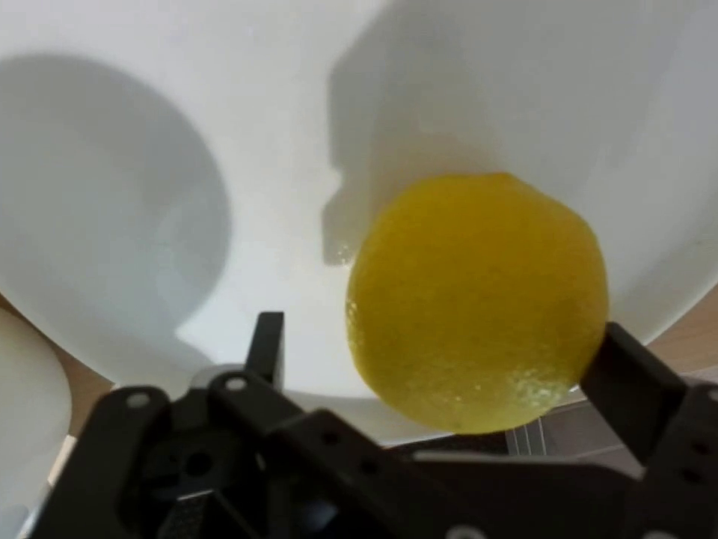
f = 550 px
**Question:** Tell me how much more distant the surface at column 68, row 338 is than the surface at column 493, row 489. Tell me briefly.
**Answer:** By about 76 mm.

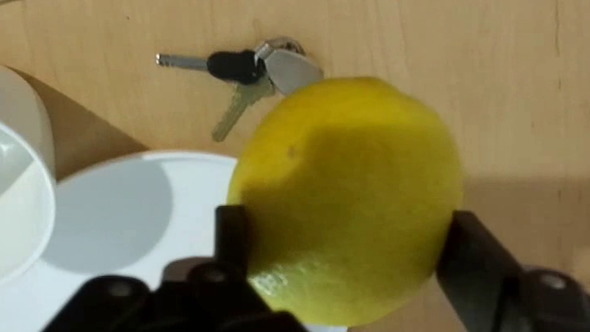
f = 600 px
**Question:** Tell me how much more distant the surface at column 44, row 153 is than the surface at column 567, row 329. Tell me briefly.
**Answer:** By about 147 mm.

